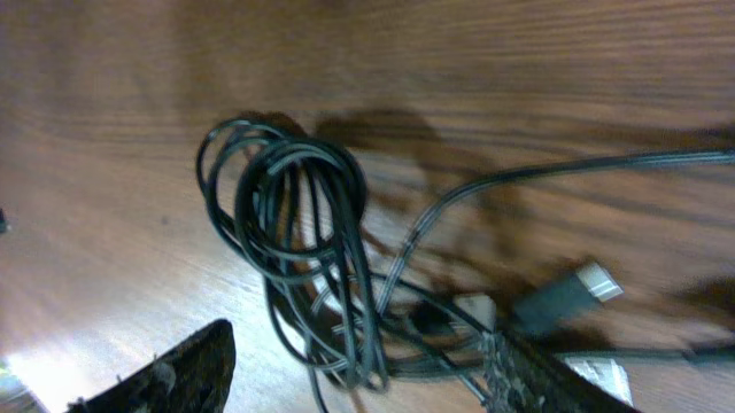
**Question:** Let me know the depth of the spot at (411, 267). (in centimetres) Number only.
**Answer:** 14.6

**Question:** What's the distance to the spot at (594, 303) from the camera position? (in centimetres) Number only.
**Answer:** 11.0

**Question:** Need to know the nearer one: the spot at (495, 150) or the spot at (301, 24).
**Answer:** spot at (495, 150)

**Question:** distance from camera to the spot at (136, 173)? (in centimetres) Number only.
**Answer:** 26.2

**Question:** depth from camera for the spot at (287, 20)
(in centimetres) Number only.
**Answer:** 16.2

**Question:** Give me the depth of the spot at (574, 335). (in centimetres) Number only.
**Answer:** 11.6

